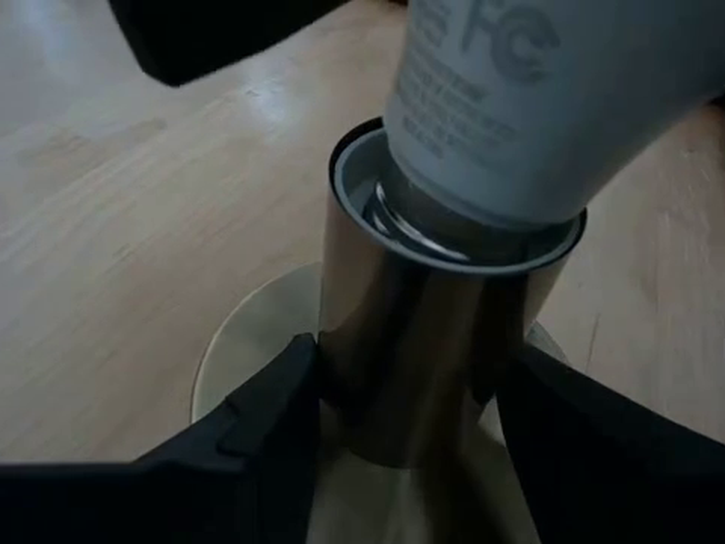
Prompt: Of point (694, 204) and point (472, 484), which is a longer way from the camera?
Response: Point (694, 204)

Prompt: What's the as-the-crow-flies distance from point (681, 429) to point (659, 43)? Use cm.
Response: 5cm

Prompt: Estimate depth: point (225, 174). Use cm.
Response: 21cm

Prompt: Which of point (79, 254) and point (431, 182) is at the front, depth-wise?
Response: Point (431, 182)

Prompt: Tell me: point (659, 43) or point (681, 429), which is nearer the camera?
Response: Point (659, 43)

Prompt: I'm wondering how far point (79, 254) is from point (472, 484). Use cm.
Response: 14cm

